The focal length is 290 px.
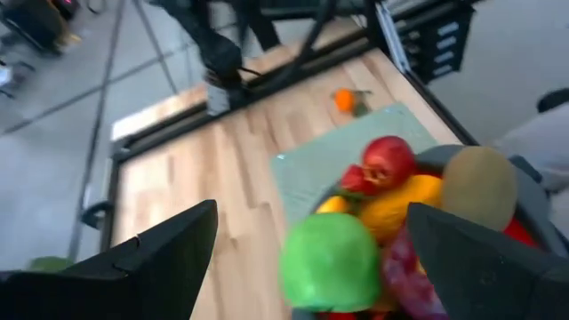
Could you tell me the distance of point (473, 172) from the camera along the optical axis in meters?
0.22

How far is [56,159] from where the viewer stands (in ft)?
7.86

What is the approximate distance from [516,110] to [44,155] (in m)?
3.38

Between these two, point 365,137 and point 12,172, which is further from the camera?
point 12,172

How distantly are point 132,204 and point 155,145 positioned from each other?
0.542 ft

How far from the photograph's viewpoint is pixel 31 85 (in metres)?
3.29

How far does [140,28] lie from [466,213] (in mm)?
3900

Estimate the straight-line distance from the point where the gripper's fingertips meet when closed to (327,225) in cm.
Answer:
11.0

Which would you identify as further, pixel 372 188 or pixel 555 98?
pixel 555 98

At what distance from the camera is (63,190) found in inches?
84.53

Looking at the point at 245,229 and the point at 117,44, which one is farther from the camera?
the point at 117,44

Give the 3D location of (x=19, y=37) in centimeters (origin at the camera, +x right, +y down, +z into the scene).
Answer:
(-335.0, -156.2, 357.2)

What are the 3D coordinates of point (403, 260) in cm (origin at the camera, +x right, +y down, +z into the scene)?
(7.2, 6.0, 17.7)

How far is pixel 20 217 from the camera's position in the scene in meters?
2.14

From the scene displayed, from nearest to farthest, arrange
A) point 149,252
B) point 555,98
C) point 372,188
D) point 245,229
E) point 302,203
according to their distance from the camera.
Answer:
point 149,252
point 372,188
point 302,203
point 245,229
point 555,98

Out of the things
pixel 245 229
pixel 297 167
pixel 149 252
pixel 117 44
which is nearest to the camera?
pixel 149 252

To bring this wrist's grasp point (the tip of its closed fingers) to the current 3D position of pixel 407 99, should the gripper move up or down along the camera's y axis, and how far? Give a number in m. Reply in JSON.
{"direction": "up", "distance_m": 0.149}

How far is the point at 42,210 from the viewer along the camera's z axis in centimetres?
210.3

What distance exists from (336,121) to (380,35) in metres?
0.23

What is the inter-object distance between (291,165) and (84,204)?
2145mm

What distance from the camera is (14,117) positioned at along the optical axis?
9.839ft

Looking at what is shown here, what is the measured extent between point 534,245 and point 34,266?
0.56 m

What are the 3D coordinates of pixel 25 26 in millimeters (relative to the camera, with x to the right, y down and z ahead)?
(-3074, -1603, 3356)

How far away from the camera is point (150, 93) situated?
8.169 ft

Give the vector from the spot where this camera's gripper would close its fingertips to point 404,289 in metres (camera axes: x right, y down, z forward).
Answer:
(0.062, 0.058, 0.064)

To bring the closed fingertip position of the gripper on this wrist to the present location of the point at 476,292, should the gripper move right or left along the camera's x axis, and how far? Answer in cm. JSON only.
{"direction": "right", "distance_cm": 3.9}

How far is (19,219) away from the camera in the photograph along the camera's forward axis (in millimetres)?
2124
